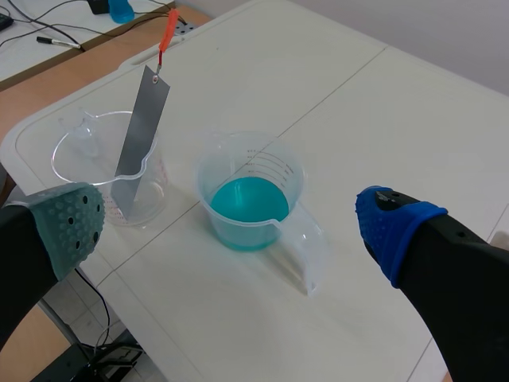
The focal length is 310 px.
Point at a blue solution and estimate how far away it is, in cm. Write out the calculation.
Location: (246, 199)
Endpoints: (212, 199), (285, 199)
Size in pixels = 285 - 212 = 73 px
Real size ≈ 7.5 cm
Depth = focal length * real size / size in pixels = 310 * 7.5 / 73 = 31.8 cm
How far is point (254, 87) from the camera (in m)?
0.46
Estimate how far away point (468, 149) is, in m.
0.40
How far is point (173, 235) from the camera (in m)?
0.33
